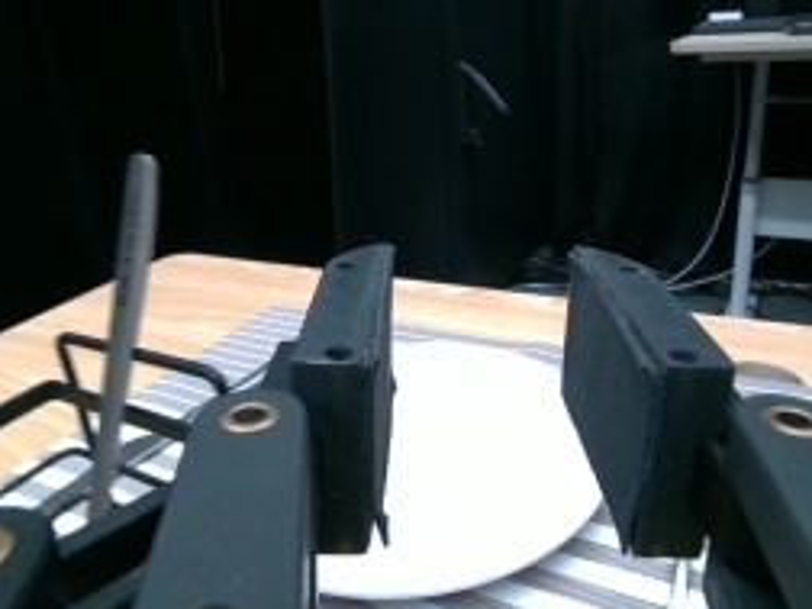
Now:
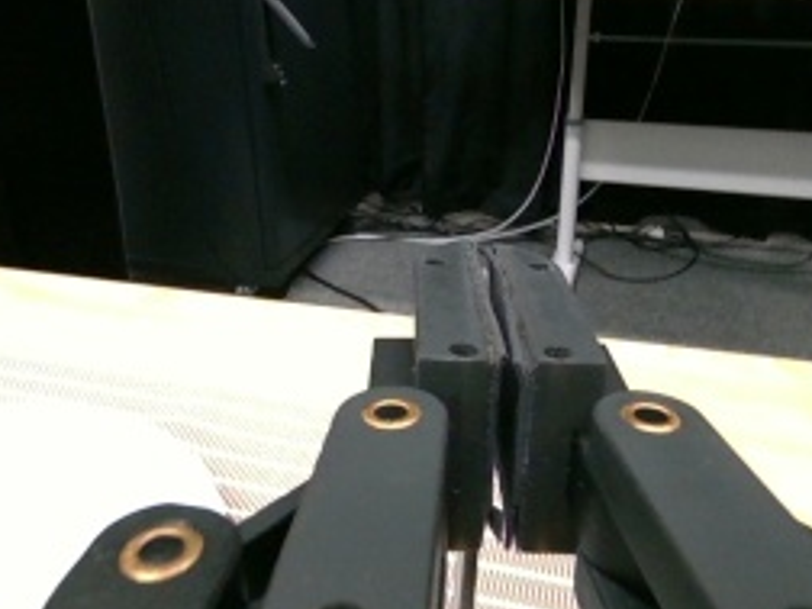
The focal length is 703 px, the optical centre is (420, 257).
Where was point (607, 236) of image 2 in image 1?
[782, 293]
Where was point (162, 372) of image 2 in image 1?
[499, 334]
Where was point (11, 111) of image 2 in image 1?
[258, 168]
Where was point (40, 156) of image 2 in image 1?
[277, 205]
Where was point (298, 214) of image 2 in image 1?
[482, 262]
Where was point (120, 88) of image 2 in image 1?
[346, 150]
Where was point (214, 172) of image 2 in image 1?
[415, 222]
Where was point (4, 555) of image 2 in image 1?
[450, 417]
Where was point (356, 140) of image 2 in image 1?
[532, 196]
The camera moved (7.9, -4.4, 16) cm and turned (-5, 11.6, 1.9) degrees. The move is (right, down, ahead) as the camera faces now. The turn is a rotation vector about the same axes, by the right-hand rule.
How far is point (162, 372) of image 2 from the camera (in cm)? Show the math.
In image 1: (499, 334)
Lens distortion: small
Corrected for the turn = (499, 334) rotated by (5, -11.6, -1.9) degrees = (358, 272)
Shift in x = 358 - 162 = 196 px
Pixels from centre = 358 - 420 = -62 px
Depth = (focal length × move right - pixels from centre × move ahead) / shift = (703 × 7.9 - (-62) × 16) / 196 = (5553.7 - (-992)) / 196 = 6545.7 / 196 = 33.4 cm
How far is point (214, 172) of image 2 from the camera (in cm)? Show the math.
In image 1: (415, 222)
Lens distortion: small
Corrected for the turn = (415, 222) rotated by (5, -11.6, -1.9) degrees = (268, 161)
Shift in x = 268 - 214 = 54 px
Pixels from centre = 268 - 420 = -152 px
Depth = (focal length × move right - pixels from centre × move ahead) / shift = (703 × 7.9 - (-152) × 16) / 54 = (5553.7 - (-2432)) / 54 = 7985.7 / 54 = 147.9 cm
